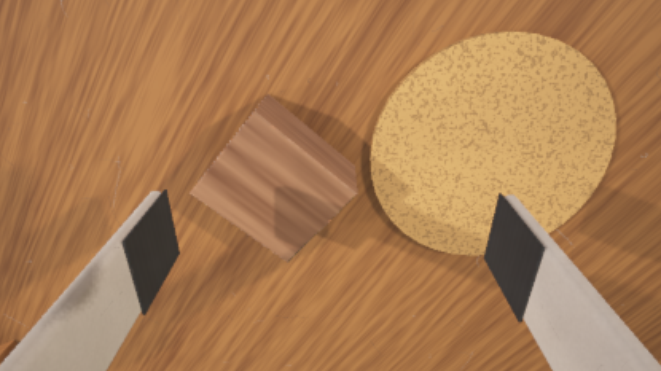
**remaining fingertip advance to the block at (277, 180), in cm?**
Looks like 2.8 centimeters.

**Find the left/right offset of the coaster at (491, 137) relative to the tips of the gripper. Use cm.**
It comes to 6.4 centimeters right.

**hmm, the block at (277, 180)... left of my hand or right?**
Left!

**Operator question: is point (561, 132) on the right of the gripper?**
Yes

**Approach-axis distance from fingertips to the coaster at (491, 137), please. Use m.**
Around 0.052 meters to go.

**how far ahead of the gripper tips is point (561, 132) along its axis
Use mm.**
About 51 millimeters along the axis.

